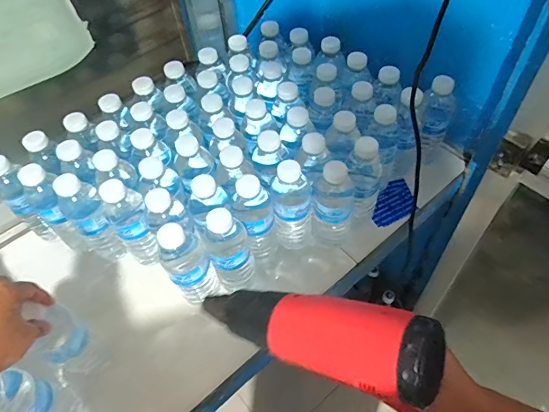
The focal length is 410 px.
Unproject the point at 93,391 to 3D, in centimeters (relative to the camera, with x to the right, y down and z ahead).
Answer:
(-23.9, 24.6, 55.3)

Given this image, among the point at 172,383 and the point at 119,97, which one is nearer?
the point at 172,383

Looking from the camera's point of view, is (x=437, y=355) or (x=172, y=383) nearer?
(x=437, y=355)

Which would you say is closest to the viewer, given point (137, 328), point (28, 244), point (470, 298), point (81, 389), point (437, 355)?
point (437, 355)

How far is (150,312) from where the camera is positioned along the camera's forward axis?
0.62 meters

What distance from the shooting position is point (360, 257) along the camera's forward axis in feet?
2.11

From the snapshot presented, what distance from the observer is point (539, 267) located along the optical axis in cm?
153.9

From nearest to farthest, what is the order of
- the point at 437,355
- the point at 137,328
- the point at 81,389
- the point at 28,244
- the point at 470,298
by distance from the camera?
1. the point at 437,355
2. the point at 81,389
3. the point at 137,328
4. the point at 28,244
5. the point at 470,298

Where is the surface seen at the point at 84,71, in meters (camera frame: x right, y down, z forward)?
(-0.311, -0.221, 0.687)

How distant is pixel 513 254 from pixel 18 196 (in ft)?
5.41

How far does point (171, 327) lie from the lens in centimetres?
61.1

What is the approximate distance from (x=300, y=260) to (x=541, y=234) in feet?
4.05

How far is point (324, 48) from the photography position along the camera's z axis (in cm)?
68.0

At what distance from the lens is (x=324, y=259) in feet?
2.13

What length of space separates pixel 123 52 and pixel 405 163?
0.53 meters

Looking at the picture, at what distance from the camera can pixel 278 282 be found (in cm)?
63.4

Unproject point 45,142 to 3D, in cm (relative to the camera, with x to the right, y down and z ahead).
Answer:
(-32.8, -9.2, 60.2)

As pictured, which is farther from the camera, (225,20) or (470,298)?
(470,298)

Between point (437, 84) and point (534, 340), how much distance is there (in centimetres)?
132.2

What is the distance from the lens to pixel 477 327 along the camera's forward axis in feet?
5.18

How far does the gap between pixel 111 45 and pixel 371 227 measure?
54.2cm

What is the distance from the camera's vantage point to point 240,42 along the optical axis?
697 mm

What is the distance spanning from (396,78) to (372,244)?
0.861 feet
